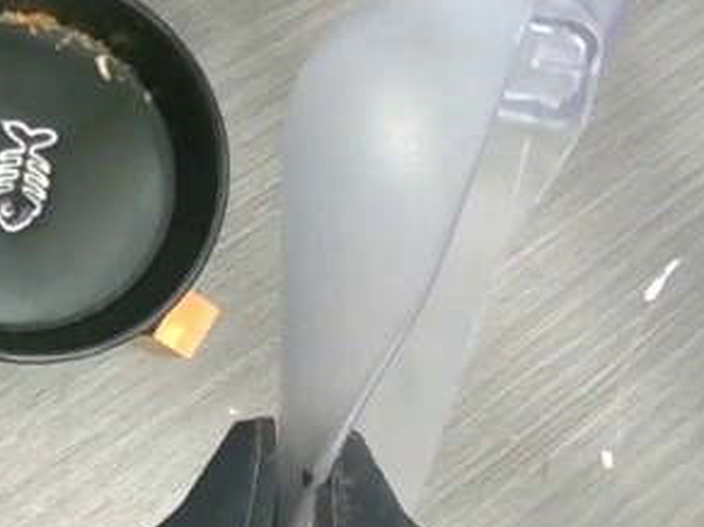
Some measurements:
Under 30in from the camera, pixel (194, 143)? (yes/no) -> yes
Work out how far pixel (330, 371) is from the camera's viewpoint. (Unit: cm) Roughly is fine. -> ~14cm
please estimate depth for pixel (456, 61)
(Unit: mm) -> ~157mm
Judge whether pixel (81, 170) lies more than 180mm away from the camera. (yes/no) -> yes
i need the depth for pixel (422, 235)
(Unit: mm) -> ~148mm
